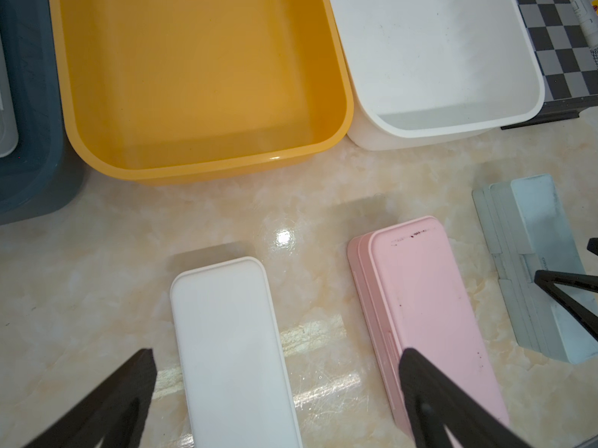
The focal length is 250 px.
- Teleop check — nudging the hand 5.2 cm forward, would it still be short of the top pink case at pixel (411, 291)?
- yes
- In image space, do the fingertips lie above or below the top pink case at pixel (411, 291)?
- below
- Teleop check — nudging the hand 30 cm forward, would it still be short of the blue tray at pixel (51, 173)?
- no
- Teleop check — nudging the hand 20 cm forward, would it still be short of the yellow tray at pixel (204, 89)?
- yes
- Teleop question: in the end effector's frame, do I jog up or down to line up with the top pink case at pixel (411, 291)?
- down
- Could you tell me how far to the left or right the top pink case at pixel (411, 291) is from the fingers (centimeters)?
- right: 12.3 cm
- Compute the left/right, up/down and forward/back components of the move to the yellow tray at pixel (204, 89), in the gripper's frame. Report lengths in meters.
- left: 0.085 m; up: 0.082 m; forward: 0.262 m
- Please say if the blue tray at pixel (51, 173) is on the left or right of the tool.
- left
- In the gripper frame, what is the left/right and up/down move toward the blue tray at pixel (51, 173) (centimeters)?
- left: 16.8 cm; up: 3.2 cm
